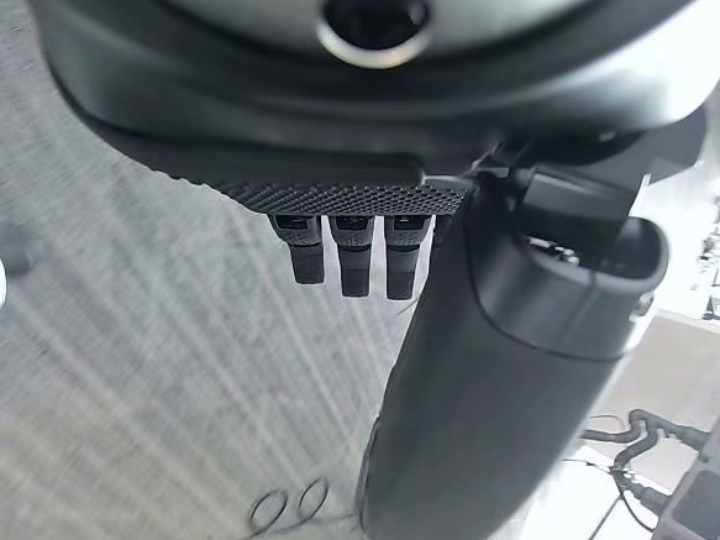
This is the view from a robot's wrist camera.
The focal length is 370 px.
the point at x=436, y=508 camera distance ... 7.6 centimetres.
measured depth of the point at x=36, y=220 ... 48.7 centimetres.
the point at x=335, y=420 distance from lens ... 82.0 centimetres.
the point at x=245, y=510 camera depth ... 76.1 centimetres.
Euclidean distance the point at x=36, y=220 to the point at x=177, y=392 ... 31.3 centimetres.
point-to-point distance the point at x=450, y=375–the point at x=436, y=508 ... 3.4 centimetres.
